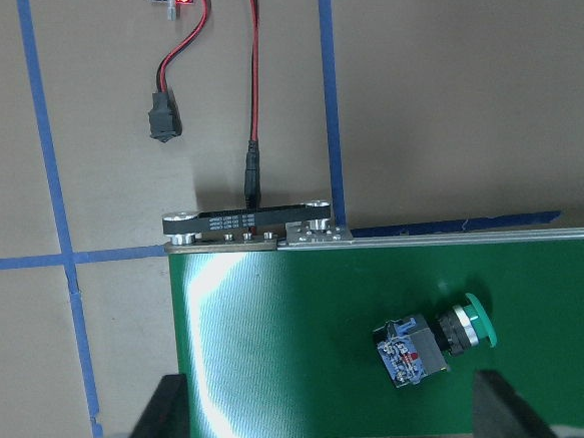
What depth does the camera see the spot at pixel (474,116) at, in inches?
15.0 in.

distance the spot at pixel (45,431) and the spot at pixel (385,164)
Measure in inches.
15.7 in.

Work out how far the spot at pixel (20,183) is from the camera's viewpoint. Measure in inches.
15.6 in.

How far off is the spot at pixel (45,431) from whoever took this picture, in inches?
17.2 in.

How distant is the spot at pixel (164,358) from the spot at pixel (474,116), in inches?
13.4 in.

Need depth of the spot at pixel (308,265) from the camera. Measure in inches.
13.1 in.

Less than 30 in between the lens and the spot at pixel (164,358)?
Yes.

